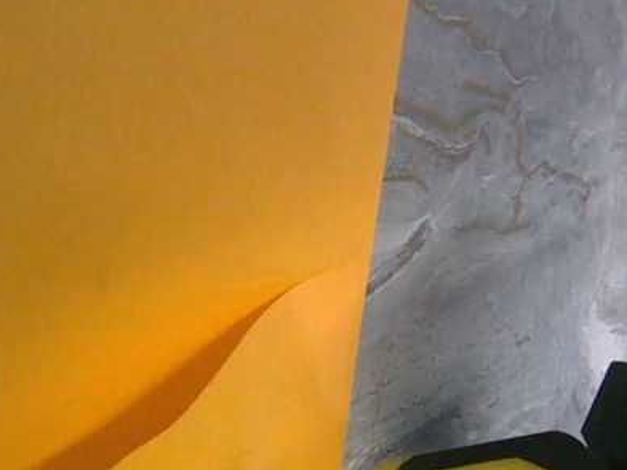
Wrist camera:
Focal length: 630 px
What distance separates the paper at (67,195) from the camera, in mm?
69 millimeters

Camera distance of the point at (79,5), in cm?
6.5 centimeters

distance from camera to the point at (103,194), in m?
0.072 meters

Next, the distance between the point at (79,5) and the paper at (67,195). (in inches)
0.8 inches

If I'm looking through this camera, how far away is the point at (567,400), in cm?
26.5 centimeters

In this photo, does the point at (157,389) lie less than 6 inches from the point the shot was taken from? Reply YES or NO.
YES

